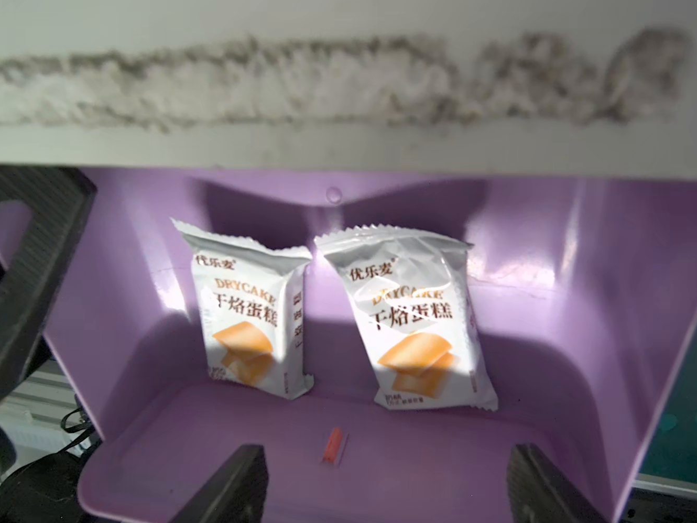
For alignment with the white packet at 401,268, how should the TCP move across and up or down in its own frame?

1.1cm to the right / 2.6cm up

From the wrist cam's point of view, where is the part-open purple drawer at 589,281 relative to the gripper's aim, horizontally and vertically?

8.5cm to the right / 2.3cm up

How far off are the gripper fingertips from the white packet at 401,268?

approx. 7.1cm

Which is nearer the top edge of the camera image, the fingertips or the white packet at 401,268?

the white packet at 401,268

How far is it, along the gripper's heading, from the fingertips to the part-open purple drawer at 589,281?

approx. 6.0cm

